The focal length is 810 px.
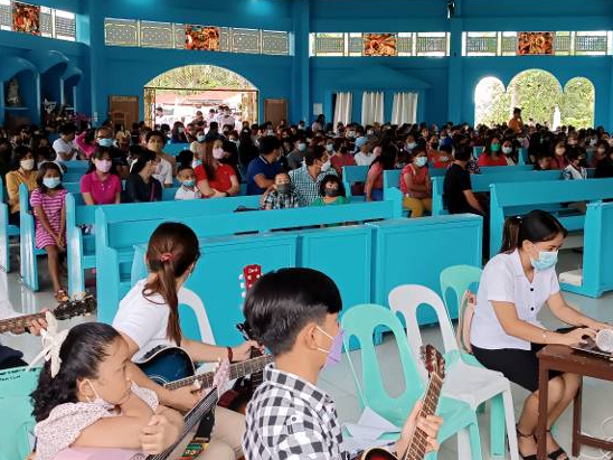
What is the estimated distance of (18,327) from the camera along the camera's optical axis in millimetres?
3179

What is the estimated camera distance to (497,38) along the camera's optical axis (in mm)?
21503

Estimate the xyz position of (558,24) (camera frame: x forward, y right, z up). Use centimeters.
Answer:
(2089, 667, 545)

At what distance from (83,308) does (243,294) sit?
182 centimetres

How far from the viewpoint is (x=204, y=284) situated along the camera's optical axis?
4.86 metres

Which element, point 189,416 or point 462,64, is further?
point 462,64

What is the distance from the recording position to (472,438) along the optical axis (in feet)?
11.2

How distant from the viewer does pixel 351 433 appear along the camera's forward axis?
3230 mm

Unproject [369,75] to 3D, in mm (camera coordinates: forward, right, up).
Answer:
(21690, 1710, 4160)

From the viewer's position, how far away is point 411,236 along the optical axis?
5623 mm

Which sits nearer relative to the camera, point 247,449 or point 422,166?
point 247,449

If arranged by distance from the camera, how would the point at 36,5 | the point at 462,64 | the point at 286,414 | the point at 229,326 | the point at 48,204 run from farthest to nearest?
the point at 462,64 → the point at 36,5 → the point at 48,204 → the point at 229,326 → the point at 286,414

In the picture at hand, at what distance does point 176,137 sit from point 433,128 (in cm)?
546

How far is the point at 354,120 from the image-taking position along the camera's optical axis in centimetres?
2213

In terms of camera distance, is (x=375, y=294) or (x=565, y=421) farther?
(x=375, y=294)

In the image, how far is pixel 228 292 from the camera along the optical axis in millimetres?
4961

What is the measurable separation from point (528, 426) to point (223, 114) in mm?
16051

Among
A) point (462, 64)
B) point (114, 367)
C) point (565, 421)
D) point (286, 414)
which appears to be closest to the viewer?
point (286, 414)

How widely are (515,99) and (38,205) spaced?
1776 cm

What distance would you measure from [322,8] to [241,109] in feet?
11.7

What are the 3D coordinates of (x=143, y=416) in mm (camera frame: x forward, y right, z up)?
(2285, -449, -518)

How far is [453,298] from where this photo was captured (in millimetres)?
5708

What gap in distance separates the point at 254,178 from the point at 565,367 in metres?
4.65
